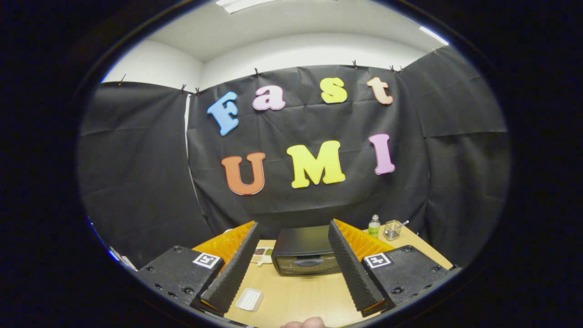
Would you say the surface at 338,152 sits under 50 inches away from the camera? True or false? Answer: true
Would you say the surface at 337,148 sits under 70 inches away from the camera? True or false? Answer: true
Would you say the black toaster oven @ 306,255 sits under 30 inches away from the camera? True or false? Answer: true
